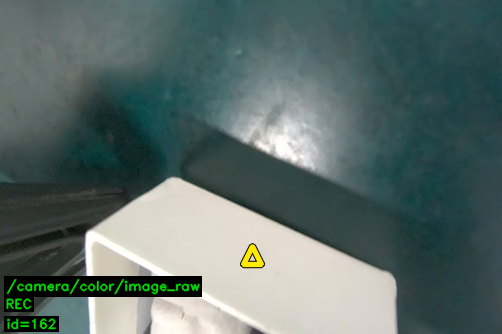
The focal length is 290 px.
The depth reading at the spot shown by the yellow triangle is 76 mm.
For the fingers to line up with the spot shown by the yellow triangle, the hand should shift 5 mm to the left.
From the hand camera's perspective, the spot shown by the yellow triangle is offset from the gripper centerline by 31 mm up.
